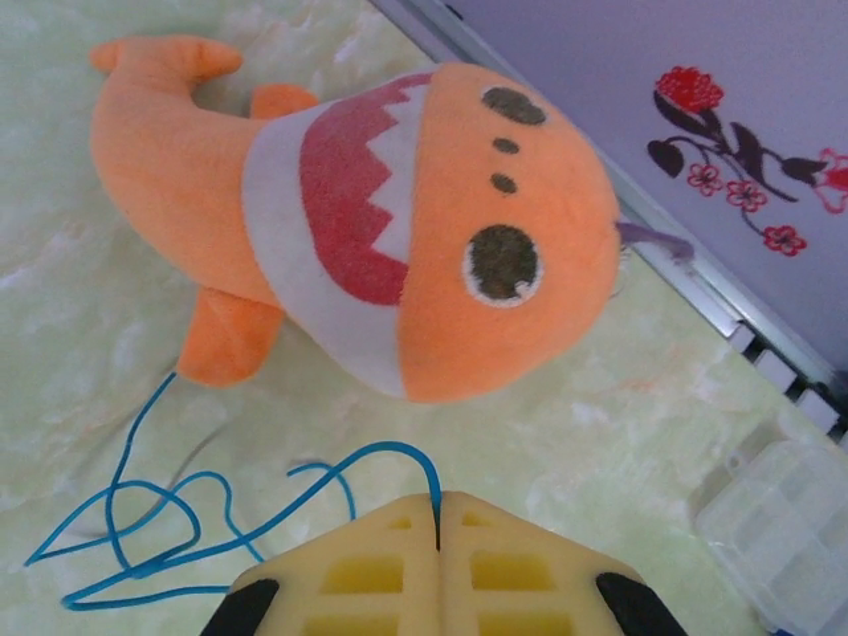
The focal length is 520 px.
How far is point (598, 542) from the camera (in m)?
0.220
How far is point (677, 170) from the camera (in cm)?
28.4
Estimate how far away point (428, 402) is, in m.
0.169
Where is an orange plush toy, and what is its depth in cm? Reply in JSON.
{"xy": [425, 217], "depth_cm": 14.1}
